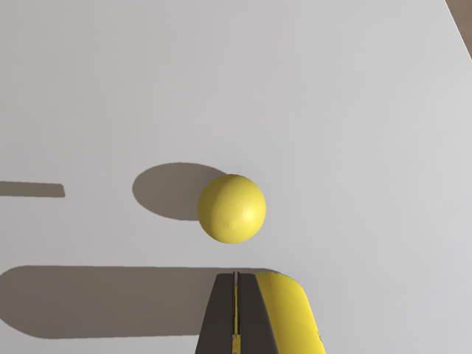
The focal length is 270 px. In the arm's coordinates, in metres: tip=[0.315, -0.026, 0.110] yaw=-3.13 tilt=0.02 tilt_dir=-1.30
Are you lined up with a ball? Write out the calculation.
Ball: at (231, 209)
Going straight down, the gripper lands at: (235, 230)
Gap right in the image ≈ -0.003 m
Gap up in the image ≈ 0.012 m
Image right, in the arm's axes = (cos(yaw), sin(yaw)) = (cos(-3.13), sin(-3.13)) = (-1.000, -0.012)
Image up, in the arm's axes = (-sin(yaw), cos(yaw)) = (0.012, -1.000)
Move = gap right × image right + gap up × image up = -0.003 × (-1.000, -0.012) + 0.012 × (0.012, -1.000) = (0.003, -0.012) m
Goal = tip + move = (0.315, -0.026) + (0.003, -0.012) = (0.318, -0.038) m
Length of the move = √(0.003² + (-0.012)²) = 0.012 m
Lined up (within 0.02 m)? 0.012 < 0.02, so yes
